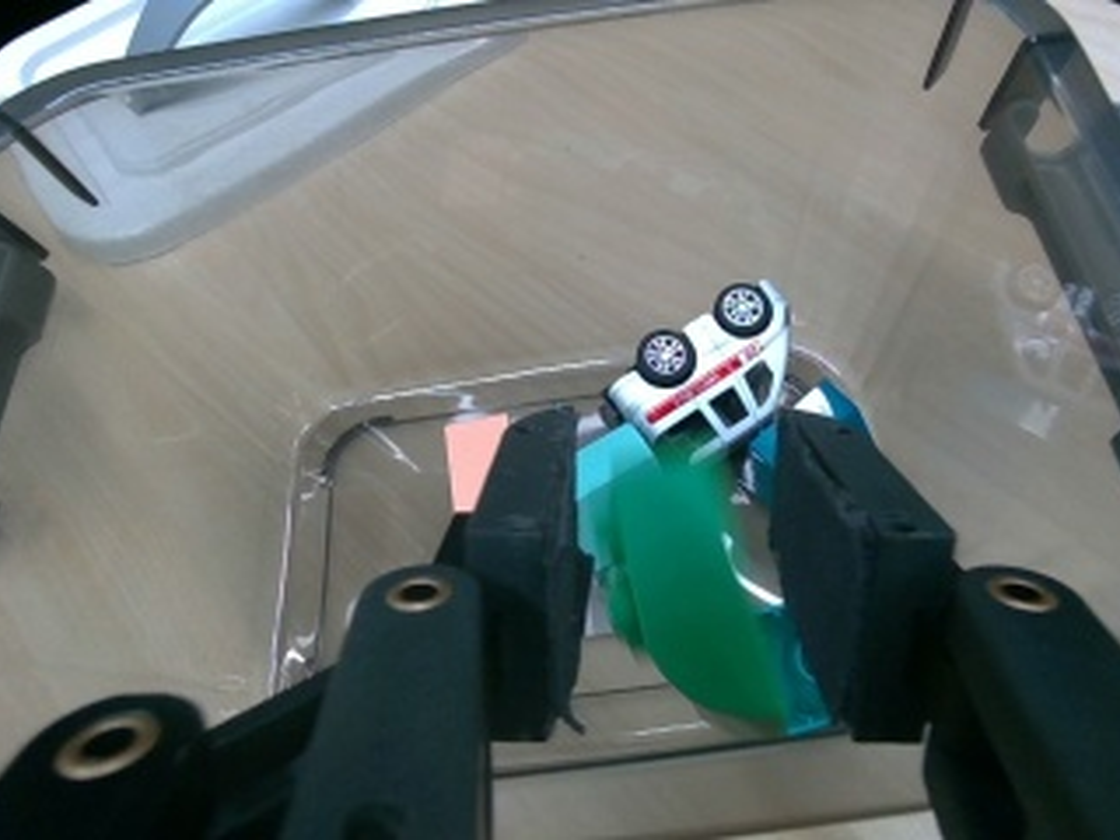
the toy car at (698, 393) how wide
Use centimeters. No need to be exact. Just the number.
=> 4
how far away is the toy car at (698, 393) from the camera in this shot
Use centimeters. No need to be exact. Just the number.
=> 22
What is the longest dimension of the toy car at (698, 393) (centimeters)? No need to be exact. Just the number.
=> 5
